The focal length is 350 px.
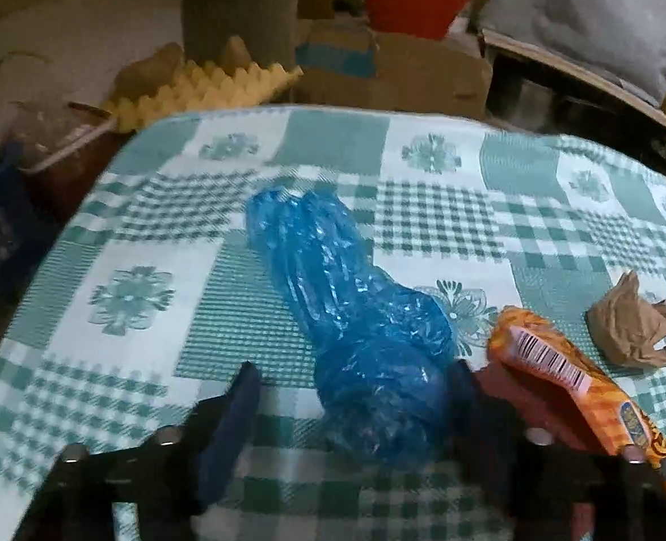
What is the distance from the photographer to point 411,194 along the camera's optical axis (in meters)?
0.218

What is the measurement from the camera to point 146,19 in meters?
0.460

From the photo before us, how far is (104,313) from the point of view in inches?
5.75

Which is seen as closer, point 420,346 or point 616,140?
point 420,346

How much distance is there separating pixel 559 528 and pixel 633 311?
0.129 meters

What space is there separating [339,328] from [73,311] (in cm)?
14.2

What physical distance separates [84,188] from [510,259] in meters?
0.399

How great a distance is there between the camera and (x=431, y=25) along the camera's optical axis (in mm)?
523

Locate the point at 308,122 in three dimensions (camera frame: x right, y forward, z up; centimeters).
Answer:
(-2.1, 26.8, 12.0)

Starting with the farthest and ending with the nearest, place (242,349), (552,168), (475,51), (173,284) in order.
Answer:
(475,51), (552,168), (173,284), (242,349)

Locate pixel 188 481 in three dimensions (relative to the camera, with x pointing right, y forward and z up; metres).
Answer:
(-0.033, 0.062, -0.046)

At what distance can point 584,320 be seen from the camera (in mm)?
154

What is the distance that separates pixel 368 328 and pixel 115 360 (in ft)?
0.368

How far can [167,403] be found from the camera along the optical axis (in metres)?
0.120

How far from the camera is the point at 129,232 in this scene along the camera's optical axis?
0.608 ft

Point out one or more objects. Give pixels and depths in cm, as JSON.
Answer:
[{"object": "green checked tablecloth", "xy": [138, 294], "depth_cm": 15.5}, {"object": "crumpled brown paper", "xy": [631, 328], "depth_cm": 11.7}, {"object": "crumpled blue plastic bag", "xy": [353, 316], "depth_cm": 11.2}, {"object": "orange snack wrapper", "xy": [569, 373], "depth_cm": 9.9}]

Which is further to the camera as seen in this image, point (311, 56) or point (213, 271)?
point (311, 56)

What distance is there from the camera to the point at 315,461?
0.361 feet
